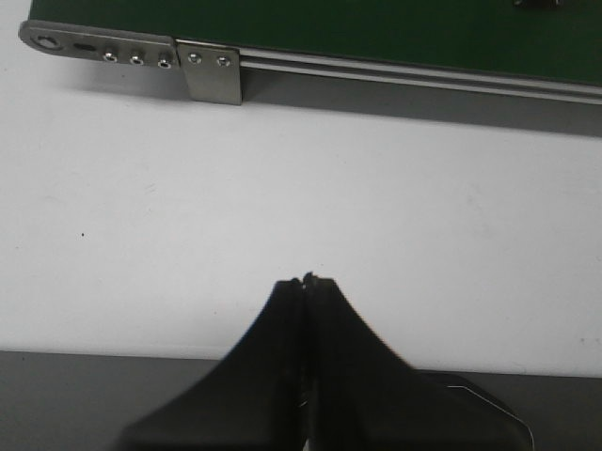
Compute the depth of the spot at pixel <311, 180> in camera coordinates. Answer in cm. 31 centimeters
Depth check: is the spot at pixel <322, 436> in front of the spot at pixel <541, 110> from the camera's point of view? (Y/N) Y
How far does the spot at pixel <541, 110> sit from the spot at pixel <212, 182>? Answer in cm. 24 centimeters
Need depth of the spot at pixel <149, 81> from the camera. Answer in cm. 32 centimeters
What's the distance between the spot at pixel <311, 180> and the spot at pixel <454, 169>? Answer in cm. 10 centimeters
